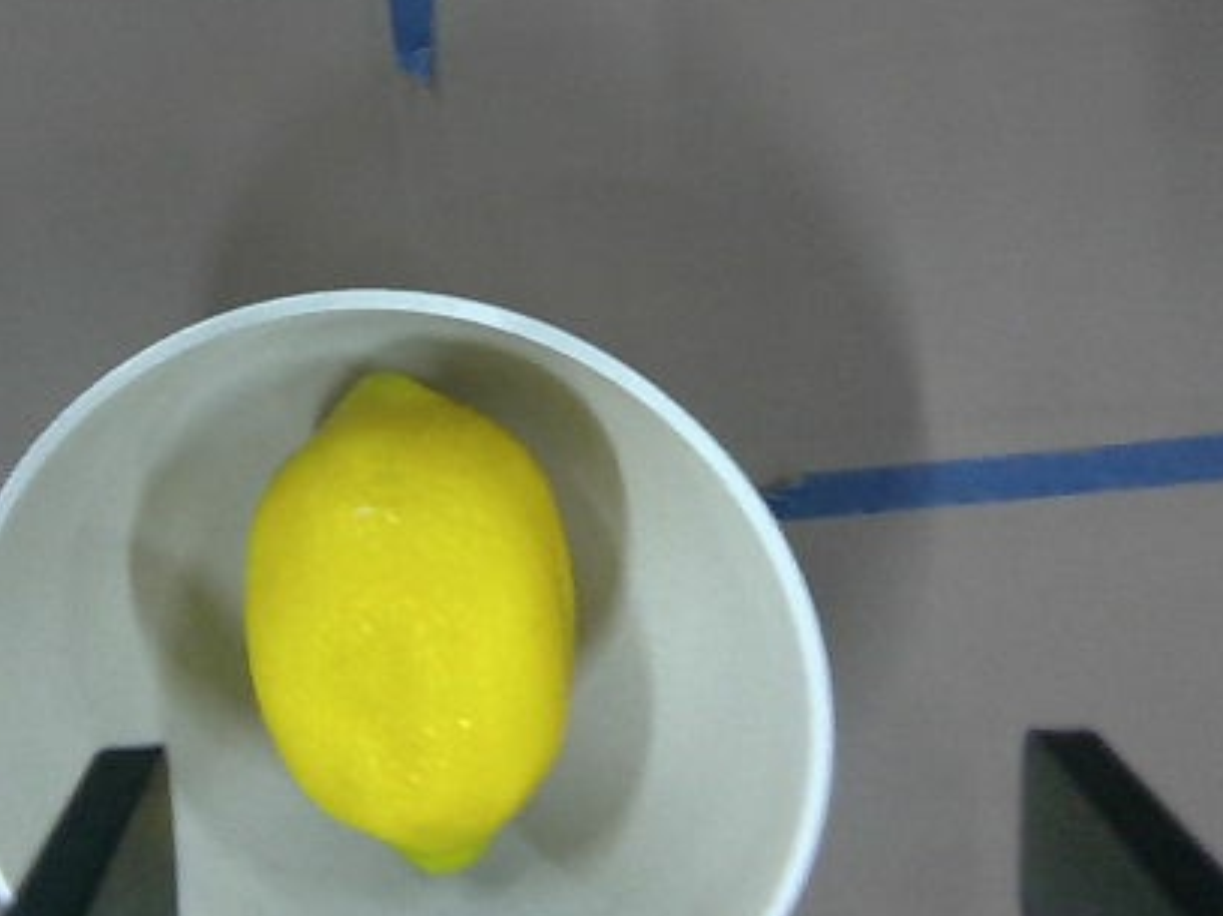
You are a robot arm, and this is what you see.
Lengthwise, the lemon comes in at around 0.09 m.
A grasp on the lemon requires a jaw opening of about 0.06 m.
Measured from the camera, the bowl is 0.27 m away.
